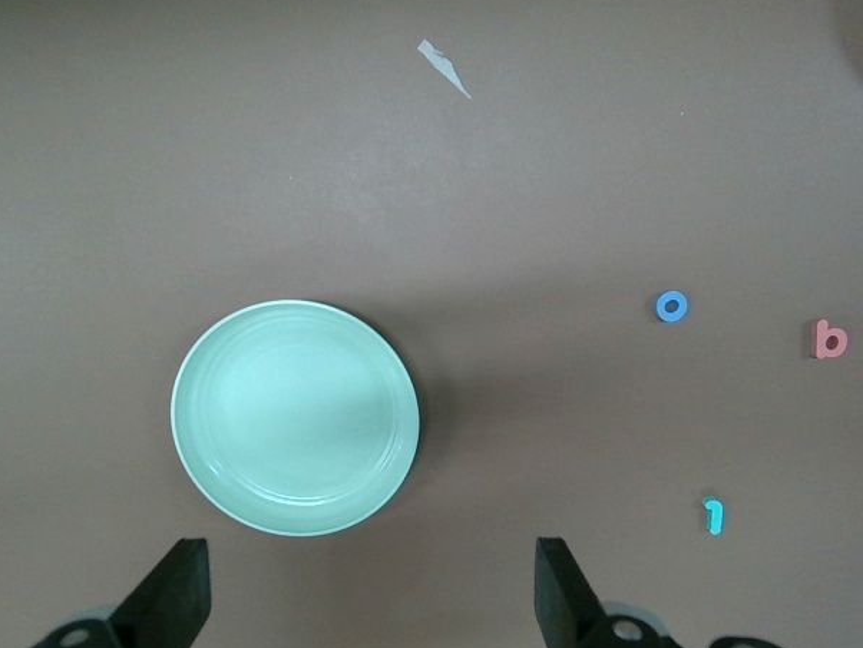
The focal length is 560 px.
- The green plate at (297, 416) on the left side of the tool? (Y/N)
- Y
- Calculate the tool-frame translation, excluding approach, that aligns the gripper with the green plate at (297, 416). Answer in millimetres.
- left by 83mm and down by 28mm
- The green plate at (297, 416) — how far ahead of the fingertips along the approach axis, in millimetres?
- approximately 299mm
